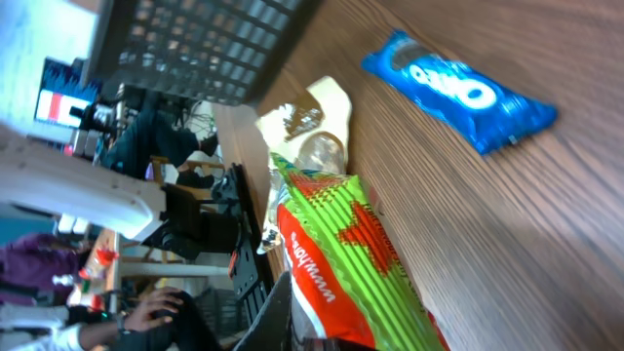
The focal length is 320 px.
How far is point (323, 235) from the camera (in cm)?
8.4
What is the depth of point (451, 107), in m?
0.263
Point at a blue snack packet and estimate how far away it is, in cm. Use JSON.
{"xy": [490, 113], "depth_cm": 23.7}
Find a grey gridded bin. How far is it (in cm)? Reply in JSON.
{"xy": [191, 49], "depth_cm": 48.3}
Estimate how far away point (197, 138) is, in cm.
216.2
